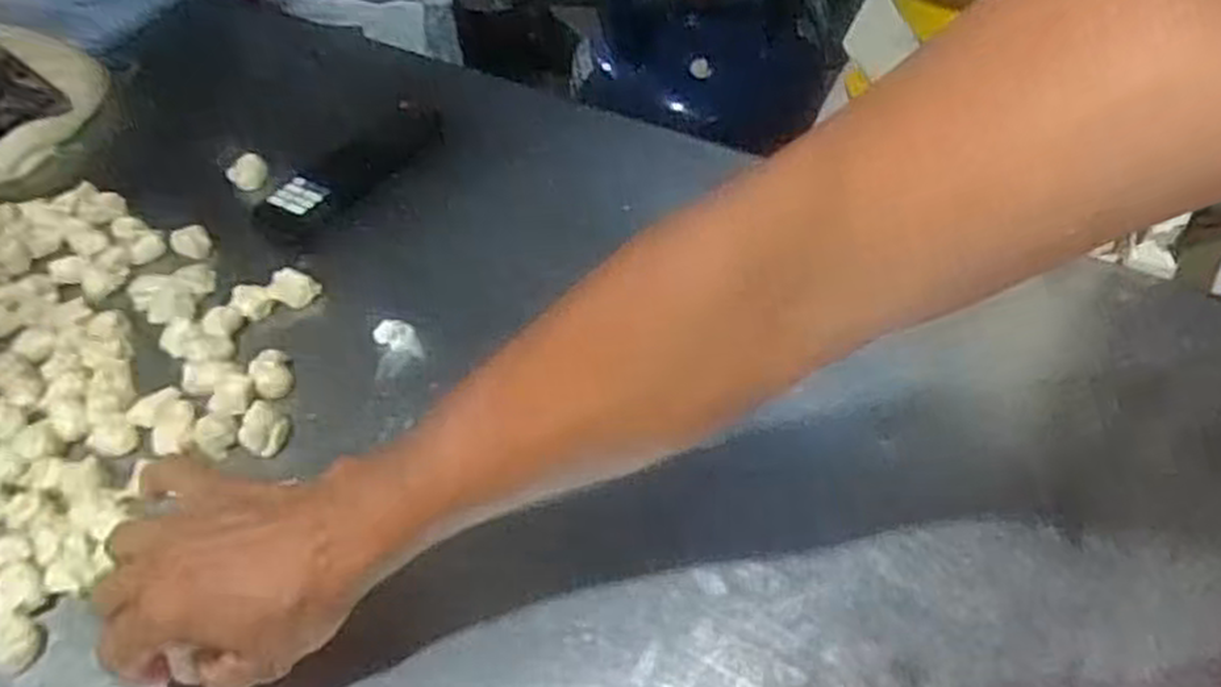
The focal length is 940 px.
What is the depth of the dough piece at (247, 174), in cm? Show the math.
Opposite edges: (234, 186), (263, 158)
Actual size ≈ 3.2 cm
Size in the image = sqrt((263 - 234)^2 + (186 - 158)^2) = 40 px
Distance from the camera = focal length * actual size / size in the image = 940 * 3.2 / 40 = 75.2 cm
